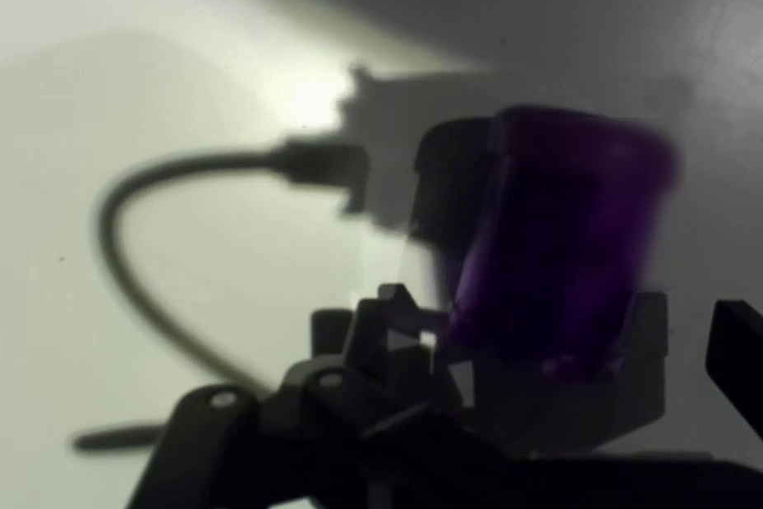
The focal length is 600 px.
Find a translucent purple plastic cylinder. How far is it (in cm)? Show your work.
Pixel: (557, 234)
Edges: (531, 365), (590, 115)
Size in pixels = √((590 - 531)² + (365 - 115)²) = 257 px
Physical size ≈ 5.8 cm
Depth = focal length · physical size / size in pixels = 600 · 5.8 / 257 = 13.5 cm
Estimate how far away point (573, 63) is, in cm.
16.7
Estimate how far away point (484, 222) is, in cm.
14.8
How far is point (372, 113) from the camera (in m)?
0.17
